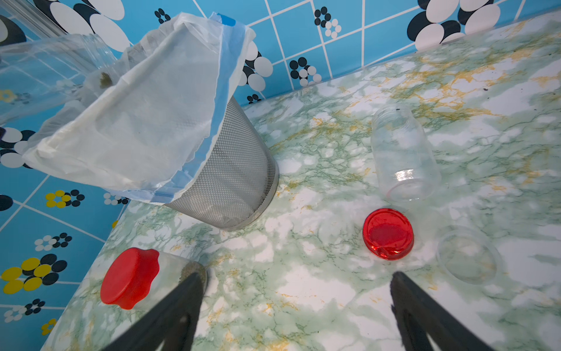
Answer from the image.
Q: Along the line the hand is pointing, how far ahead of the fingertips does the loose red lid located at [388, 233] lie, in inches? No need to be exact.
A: Something like 6 in.
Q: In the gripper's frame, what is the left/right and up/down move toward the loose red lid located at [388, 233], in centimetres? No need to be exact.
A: Shift 13 cm to the right and 10 cm down.
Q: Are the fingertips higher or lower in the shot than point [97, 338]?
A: In the shot, the fingertips appear higher than point [97, 338].
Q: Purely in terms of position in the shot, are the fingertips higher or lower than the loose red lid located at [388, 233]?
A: The fingertips are lower in the shot.
